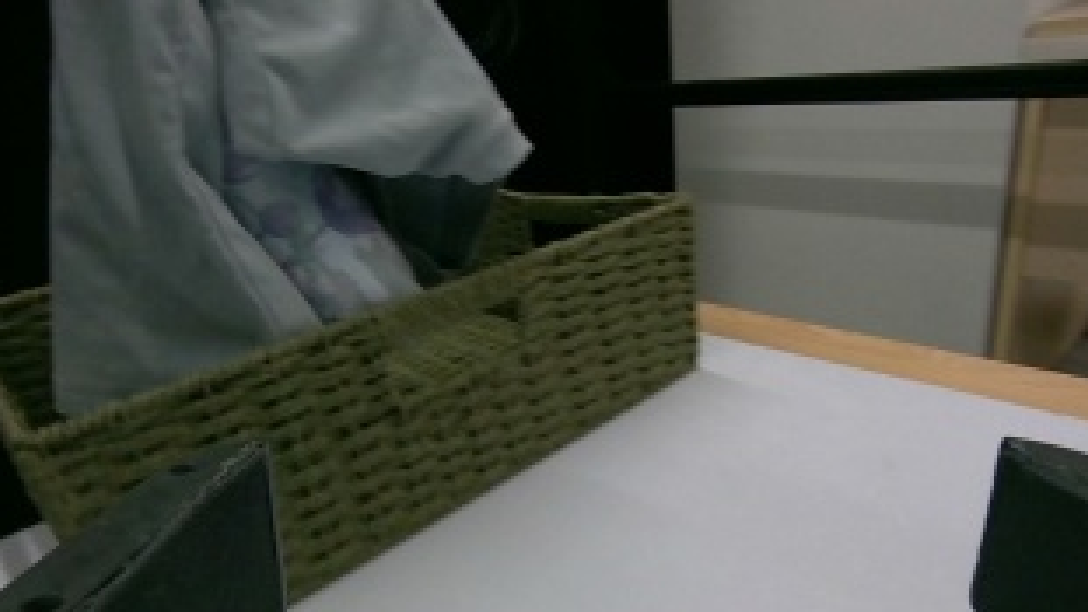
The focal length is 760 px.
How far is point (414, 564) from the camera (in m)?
0.37
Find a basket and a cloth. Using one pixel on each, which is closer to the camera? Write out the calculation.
Basket: pixel (397, 386), depth: about 36.8 cm
Cloth: pixel (222, 176), depth: about 31.4 cm
Depths: 31.4 < 36.8
Answer: cloth
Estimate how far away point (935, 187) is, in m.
1.42
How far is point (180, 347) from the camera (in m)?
0.34
